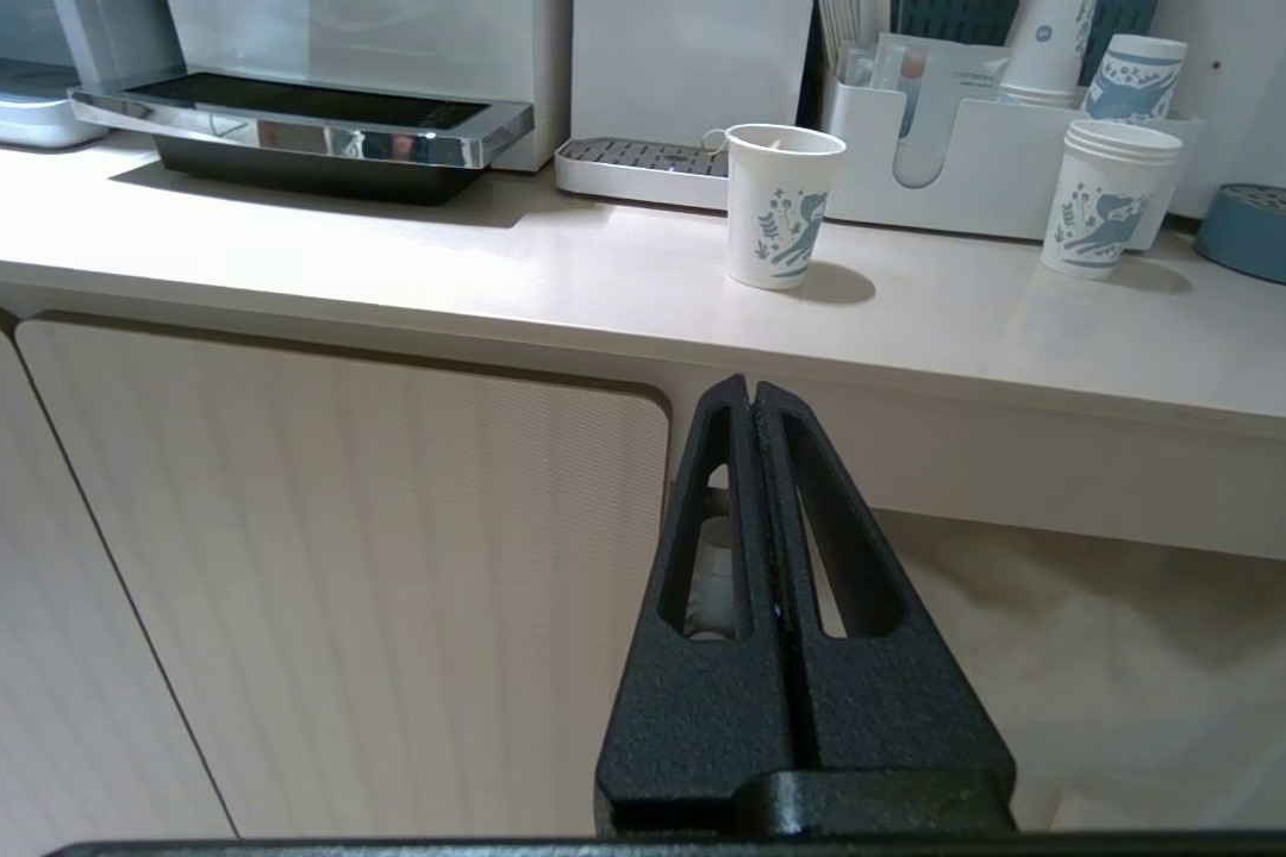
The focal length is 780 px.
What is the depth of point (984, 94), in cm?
58.4
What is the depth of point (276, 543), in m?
0.552
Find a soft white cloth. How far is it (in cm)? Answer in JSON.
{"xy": [1210, 686], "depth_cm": 69.6}
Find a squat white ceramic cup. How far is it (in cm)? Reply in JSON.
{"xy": [786, 158], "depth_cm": 45.6}
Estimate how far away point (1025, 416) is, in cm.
44.7
